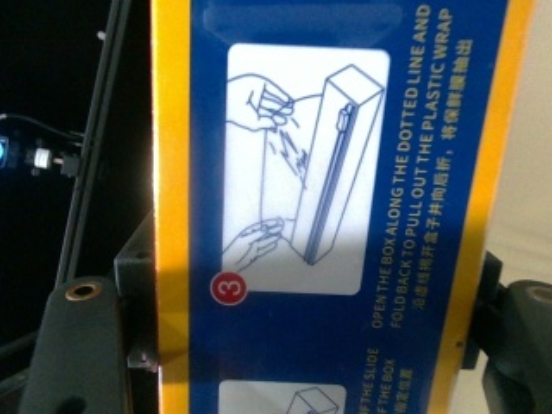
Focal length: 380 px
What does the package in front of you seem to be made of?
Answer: It seems to be made of printed cardboard with a slightly glossy surface.
Which one's nearer, the point at (444, 259) or the point at (85, 159)?
Answer: the point at (444, 259)
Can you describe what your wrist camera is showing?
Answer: A blue package with yellow edges is between two dark gripper fingers, and it carries printed instructions in English and Chinese with line drawings of hands. The background is dark on the left, with a small bluish light, and pale on the right.
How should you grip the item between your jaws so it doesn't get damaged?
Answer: Hold it by its sides with a gentle, steady grip so it isn't crushed.
is the point at (413, 144) behind the point at (26, 232) depth-wise
Reply YES or NO.
Answer: NO
What's the distance from my viewpoint to the point at (364, 206) (meters)?
Answer: 0.067 m
Give me the range from the camera to the box at (333, 207). (Unit: meters)
Answer: 0.066 m
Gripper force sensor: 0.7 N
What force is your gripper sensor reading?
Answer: 0.7 N
